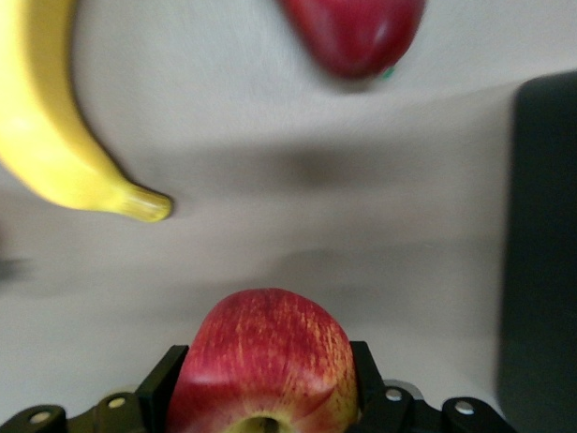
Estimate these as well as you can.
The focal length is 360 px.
<question>Which object lies further away from the lens, pixel (490,420) or pixel (574,30)? Tell me briefly.</question>
<answer>Farther: pixel (574,30)</answer>
<question>How far into the scene is pixel (49,362), counting from the camera? Tell me briefly.</question>
<answer>Close to 258 mm.</answer>
<question>dist pixel (292,425) to pixel (49,362)? Answer in a sentence.</question>
<answer>My estimate is 225 mm.</answer>
<question>Distance from pixel (574,30) to pixel (490,420)? Answer in a sentence.</question>
<answer>My estimate is 191 mm.</answer>
<question>Pixel (145,413) to pixel (384,110), how far? Tell me briefly.</question>
<answer>173 mm or so.</answer>
<question>Estimate depth: pixel (292,425). Answer in a sentence.</question>
<answer>Pixel (292,425) sits about 118 mm away.</answer>
<question>How far does pixel (145,413) lie from the point of view of this shot? Tell me briefly.</question>
<answer>114 mm or so.</answer>
<question>Depth reading at pixel (384,110)? Answer in a sentence.</question>
<answer>That's 193 mm.</answer>
